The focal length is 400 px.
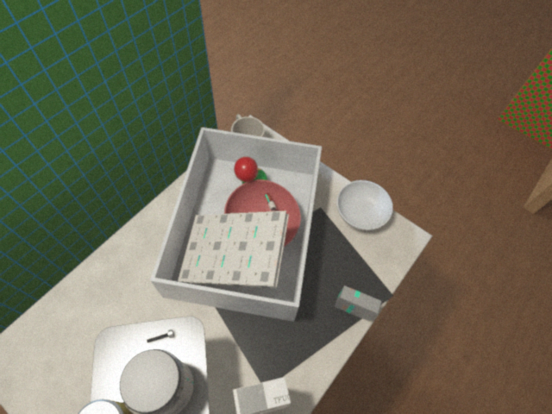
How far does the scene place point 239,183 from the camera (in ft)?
3.466

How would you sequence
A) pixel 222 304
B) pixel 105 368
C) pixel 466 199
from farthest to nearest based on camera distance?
pixel 466 199, pixel 222 304, pixel 105 368

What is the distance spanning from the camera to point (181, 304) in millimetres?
902

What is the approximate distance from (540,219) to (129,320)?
6.779ft

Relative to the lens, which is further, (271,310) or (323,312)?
(323,312)

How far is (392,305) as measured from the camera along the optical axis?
5.967ft

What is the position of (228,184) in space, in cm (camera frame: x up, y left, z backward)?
(6.0, 12.4, -105.4)

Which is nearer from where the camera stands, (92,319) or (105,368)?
(105,368)

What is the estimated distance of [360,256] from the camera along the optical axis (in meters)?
0.971

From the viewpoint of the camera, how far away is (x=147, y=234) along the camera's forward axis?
982 mm

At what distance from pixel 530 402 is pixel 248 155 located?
5.162ft

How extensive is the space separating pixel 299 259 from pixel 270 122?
4.894ft

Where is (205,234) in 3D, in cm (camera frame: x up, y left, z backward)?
(-6.1, 15.9, -90.7)

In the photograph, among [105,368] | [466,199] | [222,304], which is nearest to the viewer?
[105,368]

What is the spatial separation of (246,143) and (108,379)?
1.965ft

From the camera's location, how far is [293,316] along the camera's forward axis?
850mm

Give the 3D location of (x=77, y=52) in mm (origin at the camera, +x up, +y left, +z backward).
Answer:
(309, 397, -801)

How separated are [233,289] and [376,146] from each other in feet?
5.206

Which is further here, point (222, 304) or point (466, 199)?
point (466, 199)

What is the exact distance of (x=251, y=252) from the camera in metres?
0.831

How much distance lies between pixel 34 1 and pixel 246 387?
743mm

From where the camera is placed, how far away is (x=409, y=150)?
7.386 feet

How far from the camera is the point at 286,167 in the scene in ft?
3.508
